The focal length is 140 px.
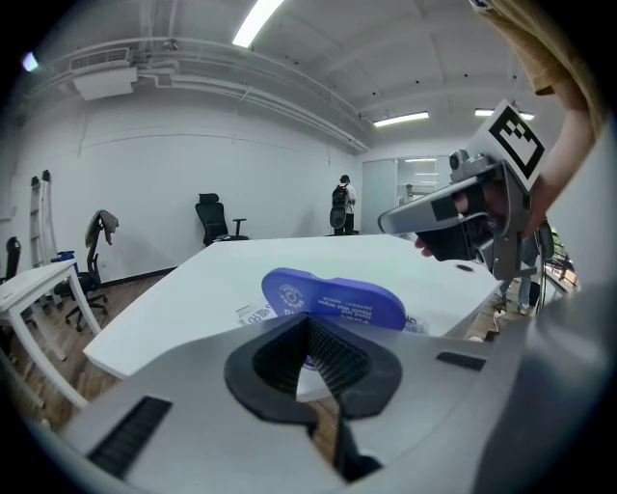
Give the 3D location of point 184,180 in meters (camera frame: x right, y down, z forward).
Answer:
(-1.832, -0.949, 1.694)

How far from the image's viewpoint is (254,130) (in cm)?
220.0

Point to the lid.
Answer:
[337, 300]

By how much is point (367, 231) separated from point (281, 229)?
3.02 meters

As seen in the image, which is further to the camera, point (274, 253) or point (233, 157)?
point (233, 157)

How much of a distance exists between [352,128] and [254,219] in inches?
152.07

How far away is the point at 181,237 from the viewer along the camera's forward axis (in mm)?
1825

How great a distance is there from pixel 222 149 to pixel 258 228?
154.9 centimetres

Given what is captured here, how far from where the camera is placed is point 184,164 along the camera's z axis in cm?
163.0

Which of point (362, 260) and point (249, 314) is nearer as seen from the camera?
point (249, 314)

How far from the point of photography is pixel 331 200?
3910 millimetres

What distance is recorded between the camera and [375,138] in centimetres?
377.9

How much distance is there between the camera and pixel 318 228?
3.81 m

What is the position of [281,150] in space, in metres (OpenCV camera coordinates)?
(-0.537, -1.907, 2.655)

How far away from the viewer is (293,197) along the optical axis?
3098 mm

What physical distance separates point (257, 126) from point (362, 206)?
3826 millimetres

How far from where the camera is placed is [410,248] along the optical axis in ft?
1.67

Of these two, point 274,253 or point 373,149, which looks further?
point 373,149
